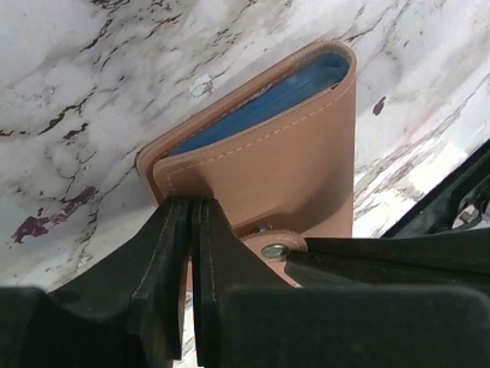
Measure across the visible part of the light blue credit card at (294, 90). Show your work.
Actual span ≈ 5.4 cm
Edges: (202, 147), (346, 59)
Span in the image = sqrt((346 - 202)^2 + (147 - 59)^2) = 169 px
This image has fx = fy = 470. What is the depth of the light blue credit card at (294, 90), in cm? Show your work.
Distance = focal length * actual span / span in the image = 470 * 5.4 / 169 = 15.0 cm
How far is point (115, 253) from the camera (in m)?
0.095
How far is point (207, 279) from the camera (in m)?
0.083
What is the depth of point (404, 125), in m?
0.236
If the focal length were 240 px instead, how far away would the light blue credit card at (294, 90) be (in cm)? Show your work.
Distance = focal length * actual span / span in the image = 240 * 5.4 / 169 = 7.7 cm
